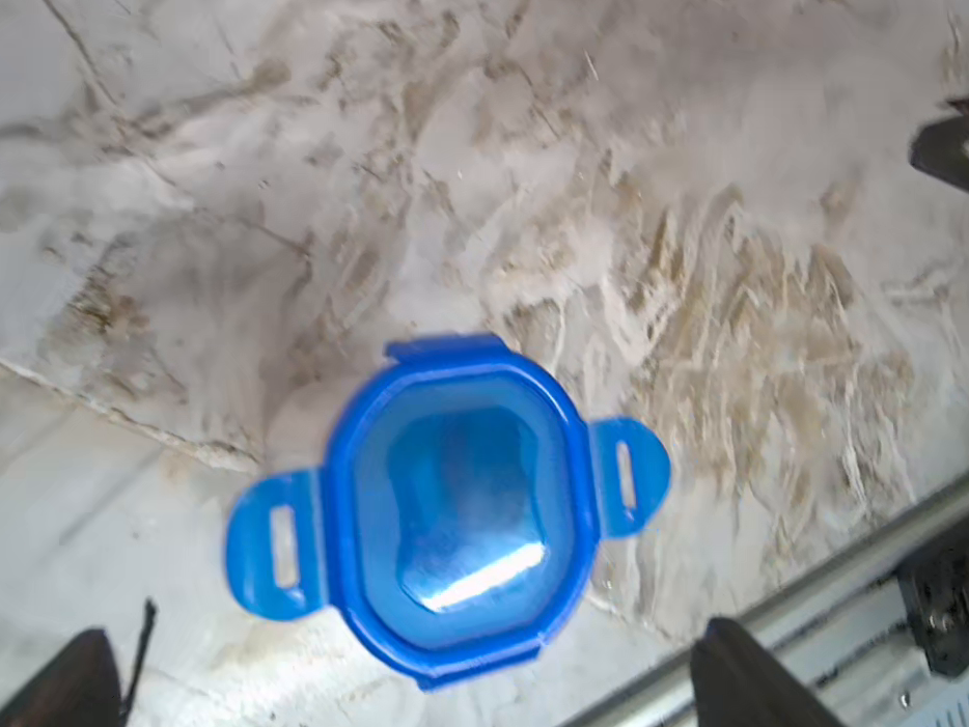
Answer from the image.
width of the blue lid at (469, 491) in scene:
8 centimetres
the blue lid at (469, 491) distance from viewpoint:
19 centimetres
